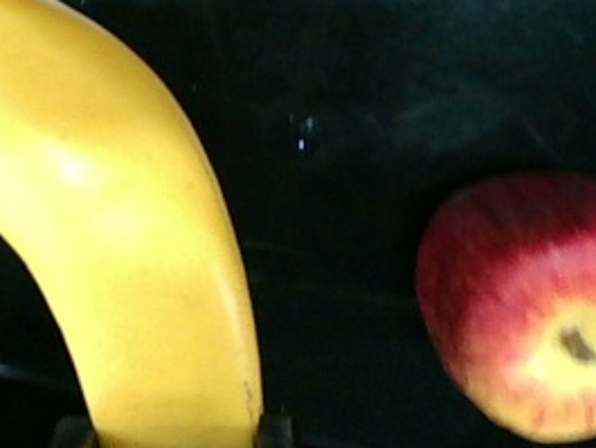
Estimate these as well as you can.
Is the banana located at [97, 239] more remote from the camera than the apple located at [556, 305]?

No

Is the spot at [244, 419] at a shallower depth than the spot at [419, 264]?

Yes

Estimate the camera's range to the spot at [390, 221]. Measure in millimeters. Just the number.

284

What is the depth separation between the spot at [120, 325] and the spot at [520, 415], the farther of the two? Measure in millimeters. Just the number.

99

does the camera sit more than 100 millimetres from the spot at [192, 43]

Yes

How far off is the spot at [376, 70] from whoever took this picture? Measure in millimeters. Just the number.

261

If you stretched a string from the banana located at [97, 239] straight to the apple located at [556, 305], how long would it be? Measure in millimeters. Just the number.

134

